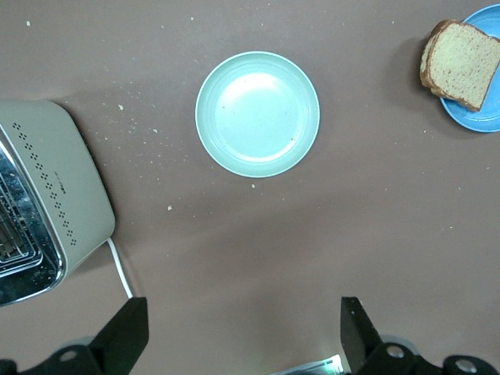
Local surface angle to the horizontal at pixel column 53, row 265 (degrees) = 15
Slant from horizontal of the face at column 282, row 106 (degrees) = 4
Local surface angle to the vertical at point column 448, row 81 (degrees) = 74
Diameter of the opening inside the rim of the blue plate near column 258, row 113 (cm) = 19
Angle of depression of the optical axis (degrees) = 76
